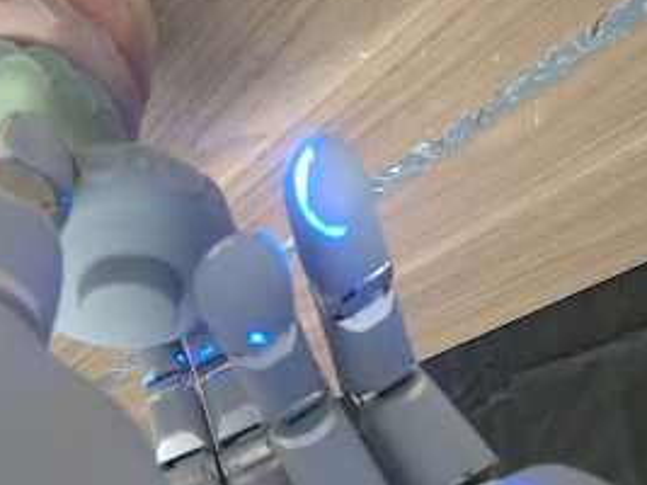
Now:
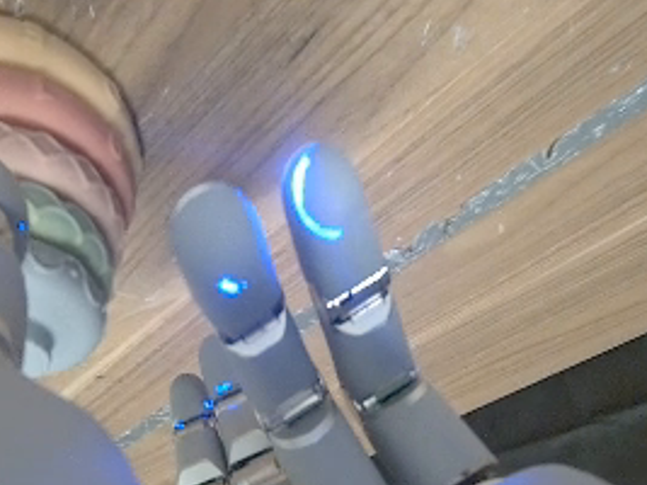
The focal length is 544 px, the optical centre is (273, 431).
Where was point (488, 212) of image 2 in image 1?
[524, 101]
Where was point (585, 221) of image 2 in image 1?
[626, 115]
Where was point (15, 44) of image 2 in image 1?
out of view
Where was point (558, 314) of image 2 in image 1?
[590, 222]
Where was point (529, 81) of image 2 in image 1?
out of view
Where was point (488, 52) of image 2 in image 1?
out of view
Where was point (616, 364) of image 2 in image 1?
out of view
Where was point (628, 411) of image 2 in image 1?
out of view
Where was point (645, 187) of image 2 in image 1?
out of view
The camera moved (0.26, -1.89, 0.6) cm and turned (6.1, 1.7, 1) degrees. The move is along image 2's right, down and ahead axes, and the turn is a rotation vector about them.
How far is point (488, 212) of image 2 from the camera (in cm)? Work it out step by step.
Match in image 1: (524, 101)
Lens distortion: small, but non-square pixels can throw off triangulation
Estimated depth: about 29.6 cm
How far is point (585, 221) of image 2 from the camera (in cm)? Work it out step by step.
Match in image 1: (626, 115)
Lens distortion: small, but non-square pixels can throw off triangulation
Estimated depth: about 31.7 cm
